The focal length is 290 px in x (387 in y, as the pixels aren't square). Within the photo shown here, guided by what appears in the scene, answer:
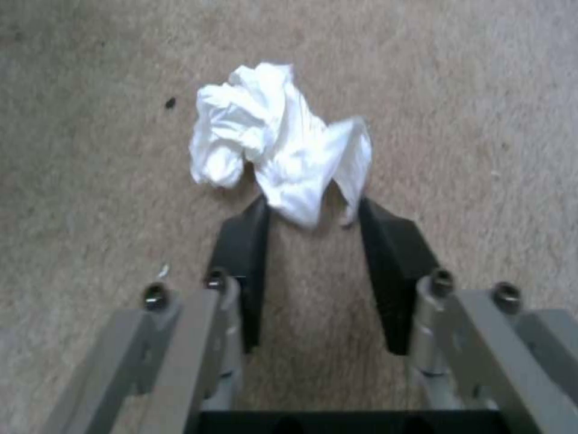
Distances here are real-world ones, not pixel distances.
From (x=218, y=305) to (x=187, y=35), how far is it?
5.26 inches

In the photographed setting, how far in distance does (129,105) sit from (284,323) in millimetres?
109

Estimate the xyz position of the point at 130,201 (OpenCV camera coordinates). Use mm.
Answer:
(-68, -6, 127)

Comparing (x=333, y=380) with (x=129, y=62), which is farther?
(x=129, y=62)

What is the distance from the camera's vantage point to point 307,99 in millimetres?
157

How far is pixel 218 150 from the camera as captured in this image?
0.125m

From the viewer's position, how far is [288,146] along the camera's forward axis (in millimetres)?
127

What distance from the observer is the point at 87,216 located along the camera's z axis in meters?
0.122

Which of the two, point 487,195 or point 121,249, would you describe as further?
point 487,195

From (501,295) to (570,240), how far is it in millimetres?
117

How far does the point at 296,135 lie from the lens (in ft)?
0.421

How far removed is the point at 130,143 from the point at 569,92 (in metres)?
0.266

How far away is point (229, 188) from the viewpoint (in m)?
0.129

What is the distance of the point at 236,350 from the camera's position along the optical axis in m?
0.082

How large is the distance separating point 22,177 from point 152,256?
0.209 feet

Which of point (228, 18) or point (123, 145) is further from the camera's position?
point (228, 18)

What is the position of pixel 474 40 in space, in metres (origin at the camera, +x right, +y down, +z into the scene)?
(0.126, -0.090, 0.192)

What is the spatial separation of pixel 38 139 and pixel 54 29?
53 millimetres

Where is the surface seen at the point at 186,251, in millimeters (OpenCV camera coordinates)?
(-42, 11, 121)

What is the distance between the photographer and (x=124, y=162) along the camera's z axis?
0.132 metres

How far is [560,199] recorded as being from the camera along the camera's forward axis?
154 mm
